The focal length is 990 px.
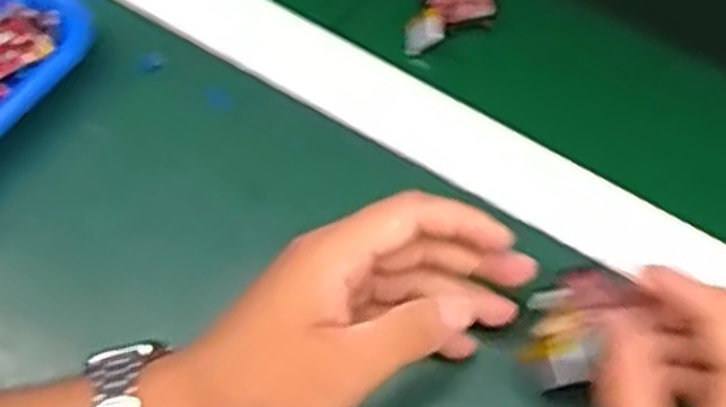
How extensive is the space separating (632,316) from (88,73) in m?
0.277

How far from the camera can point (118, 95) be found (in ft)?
1.588

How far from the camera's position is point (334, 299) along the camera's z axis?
37.1 centimetres

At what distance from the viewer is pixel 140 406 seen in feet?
1.213

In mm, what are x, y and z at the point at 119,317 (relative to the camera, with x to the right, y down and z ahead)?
(-115, 54, 480)

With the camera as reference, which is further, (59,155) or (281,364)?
(59,155)

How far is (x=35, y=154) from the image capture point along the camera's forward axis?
467 millimetres

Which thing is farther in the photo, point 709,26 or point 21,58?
point 709,26

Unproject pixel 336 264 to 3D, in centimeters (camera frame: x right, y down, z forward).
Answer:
(-1.0, 2.3, 37.4)

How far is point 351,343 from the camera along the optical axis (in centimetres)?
36.7

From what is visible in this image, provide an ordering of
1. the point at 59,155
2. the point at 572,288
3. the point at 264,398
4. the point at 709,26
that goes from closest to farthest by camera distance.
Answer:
1. the point at 264,398
2. the point at 572,288
3. the point at 59,155
4. the point at 709,26

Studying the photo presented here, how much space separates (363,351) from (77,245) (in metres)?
0.174

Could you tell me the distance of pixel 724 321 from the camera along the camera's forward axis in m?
0.364

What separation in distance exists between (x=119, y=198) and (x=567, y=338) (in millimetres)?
223

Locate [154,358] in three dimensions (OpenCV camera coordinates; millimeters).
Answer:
(-80, 60, 391)

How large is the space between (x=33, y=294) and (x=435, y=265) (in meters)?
0.189

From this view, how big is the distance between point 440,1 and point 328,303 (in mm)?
211

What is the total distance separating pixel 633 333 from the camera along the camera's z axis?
38.6 cm

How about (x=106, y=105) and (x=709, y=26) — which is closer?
(x=106, y=105)

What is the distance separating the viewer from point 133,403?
37.0 cm

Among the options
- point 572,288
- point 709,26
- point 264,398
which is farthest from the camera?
point 709,26

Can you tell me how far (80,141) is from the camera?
47.5 centimetres

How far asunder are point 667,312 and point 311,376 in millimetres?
141
